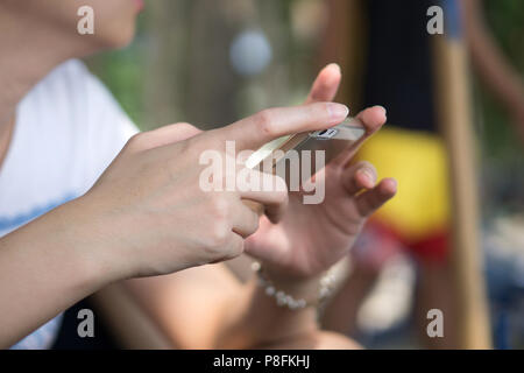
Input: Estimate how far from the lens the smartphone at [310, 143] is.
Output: Around 25.8 in.
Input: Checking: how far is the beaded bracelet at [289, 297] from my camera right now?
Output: Roughly 29.4 in from the viewpoint.
